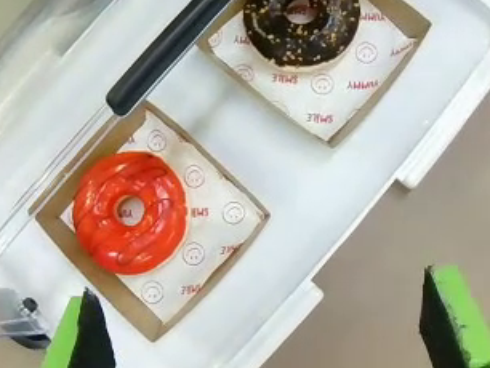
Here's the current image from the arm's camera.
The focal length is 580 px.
Q1. Facing the lens head-on, would the donut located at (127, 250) be off to your left or right?
A1. right

Q2. Would tapping the donut from the left move it closer to the middle of the image?
A2. yes

Q3. Would panning the wrist camera slightly left bring the brown cardboard box located at (116, 293) nearer the image centre?
A3. yes

